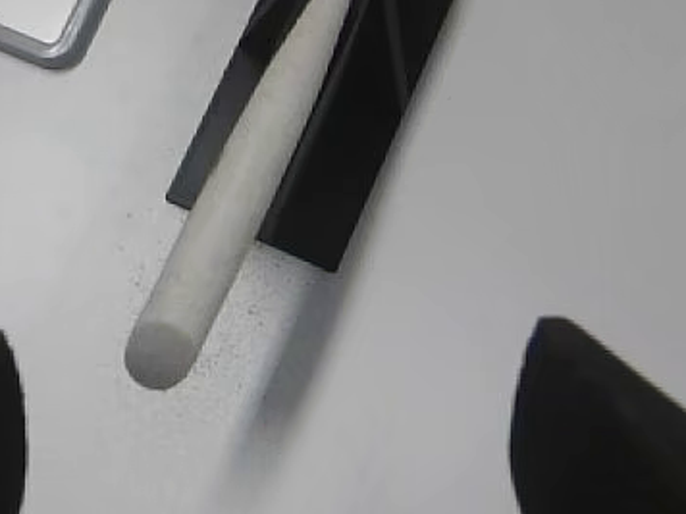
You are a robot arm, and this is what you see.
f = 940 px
Camera-to-handle seen at <245, 181> range? Answer: 249 mm
How far is the handle seen at <245, 181> located from point <266, 18>? Answer: 162 mm
I'd like to know which is nearer the camera: point <266, 18> or point <189, 239>. Answer: Point <189, 239>
